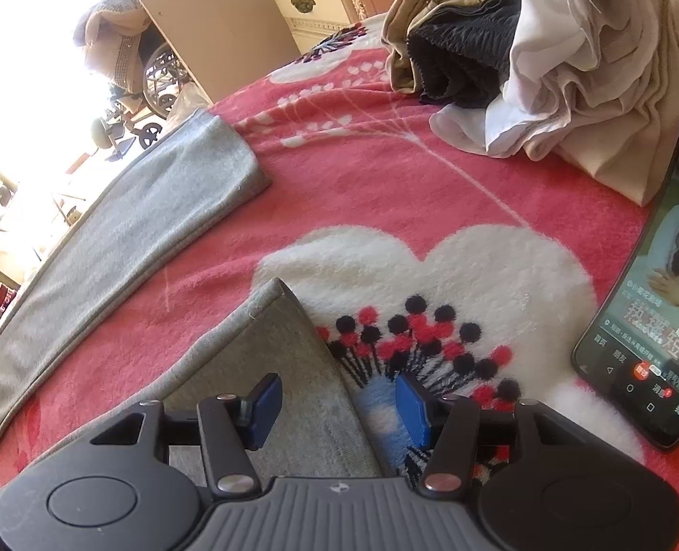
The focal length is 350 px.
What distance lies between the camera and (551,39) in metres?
0.121

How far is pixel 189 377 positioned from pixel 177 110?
5.110 ft

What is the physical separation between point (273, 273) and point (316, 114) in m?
0.164

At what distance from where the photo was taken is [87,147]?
2.279 meters

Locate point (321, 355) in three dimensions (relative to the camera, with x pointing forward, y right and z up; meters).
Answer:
(0.174, -0.009, -0.040)

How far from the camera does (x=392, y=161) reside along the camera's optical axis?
233 mm

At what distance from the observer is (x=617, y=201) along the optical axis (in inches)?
6.27

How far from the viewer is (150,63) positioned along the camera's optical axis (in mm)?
1227

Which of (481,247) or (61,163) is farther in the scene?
(61,163)

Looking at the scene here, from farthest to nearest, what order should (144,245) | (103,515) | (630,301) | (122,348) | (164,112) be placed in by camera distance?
(164,112) → (144,245) → (122,348) → (630,301) → (103,515)

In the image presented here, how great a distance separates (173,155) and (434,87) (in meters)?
0.272

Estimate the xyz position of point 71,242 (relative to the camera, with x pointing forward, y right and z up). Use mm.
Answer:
(357, -339, 49)

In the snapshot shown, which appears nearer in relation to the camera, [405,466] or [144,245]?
[405,466]

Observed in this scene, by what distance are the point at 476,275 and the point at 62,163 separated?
336.3cm

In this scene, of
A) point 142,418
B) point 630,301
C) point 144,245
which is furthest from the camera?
point 144,245

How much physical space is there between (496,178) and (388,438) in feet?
0.529

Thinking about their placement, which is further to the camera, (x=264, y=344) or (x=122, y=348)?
(x=122, y=348)

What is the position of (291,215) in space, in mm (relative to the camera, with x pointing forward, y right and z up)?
(238, -33, 41)

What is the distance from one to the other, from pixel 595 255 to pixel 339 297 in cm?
14.2

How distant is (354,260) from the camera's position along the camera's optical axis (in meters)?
0.199

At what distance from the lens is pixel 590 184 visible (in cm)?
17.2

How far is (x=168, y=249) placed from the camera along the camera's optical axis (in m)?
0.254

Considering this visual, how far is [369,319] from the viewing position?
0.594ft
